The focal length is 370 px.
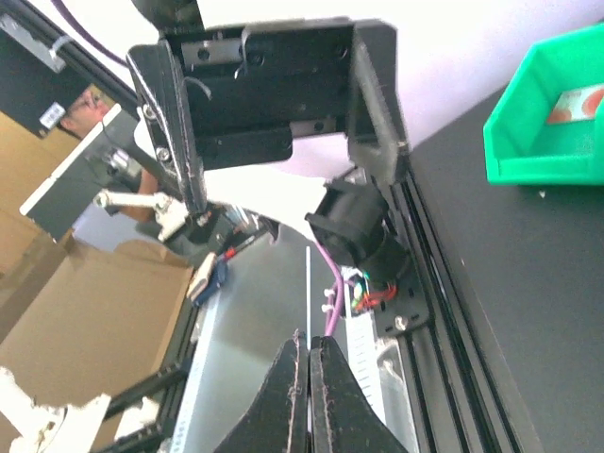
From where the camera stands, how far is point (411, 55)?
0.611 m

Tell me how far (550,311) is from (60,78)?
917 millimetres

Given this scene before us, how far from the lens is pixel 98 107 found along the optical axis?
1.386m

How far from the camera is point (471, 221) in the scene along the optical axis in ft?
1.514

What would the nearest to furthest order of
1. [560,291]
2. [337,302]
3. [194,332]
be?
[560,291] < [337,302] < [194,332]

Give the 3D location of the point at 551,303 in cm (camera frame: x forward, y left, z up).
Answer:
(33.7, -23.4, -7.0)

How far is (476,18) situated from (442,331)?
491mm

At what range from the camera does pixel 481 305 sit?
1.261 feet

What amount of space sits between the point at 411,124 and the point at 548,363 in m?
0.489

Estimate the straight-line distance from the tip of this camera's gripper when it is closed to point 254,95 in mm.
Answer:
141

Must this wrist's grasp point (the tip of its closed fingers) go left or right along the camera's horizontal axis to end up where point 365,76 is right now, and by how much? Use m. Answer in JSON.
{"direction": "right", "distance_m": 0.028}

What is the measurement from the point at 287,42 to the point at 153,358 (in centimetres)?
226.6

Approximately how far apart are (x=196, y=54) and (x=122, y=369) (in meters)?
2.174

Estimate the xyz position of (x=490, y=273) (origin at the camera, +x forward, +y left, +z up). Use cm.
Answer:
(39.9, -20.9, -4.9)

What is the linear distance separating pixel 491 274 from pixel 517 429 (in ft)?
0.509

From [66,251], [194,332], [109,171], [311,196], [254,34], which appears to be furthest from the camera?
[66,251]

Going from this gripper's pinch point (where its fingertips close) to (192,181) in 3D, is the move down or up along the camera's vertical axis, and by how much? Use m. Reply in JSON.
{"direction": "up", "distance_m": 0.051}

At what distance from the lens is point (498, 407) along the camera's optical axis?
0.317 m

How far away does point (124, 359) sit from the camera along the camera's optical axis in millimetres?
2001

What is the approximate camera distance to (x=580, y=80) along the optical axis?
1.476 ft

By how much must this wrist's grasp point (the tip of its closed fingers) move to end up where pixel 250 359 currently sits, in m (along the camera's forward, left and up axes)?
(0.513, 0.081, -0.183)

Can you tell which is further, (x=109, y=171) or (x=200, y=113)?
(x=109, y=171)

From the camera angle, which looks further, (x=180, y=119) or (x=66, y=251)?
(x=66, y=251)

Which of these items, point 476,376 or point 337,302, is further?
point 337,302

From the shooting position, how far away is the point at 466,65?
0.617 meters

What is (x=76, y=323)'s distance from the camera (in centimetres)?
193.7

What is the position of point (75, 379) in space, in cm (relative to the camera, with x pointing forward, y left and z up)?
(180.1, 110.0, -75.0)
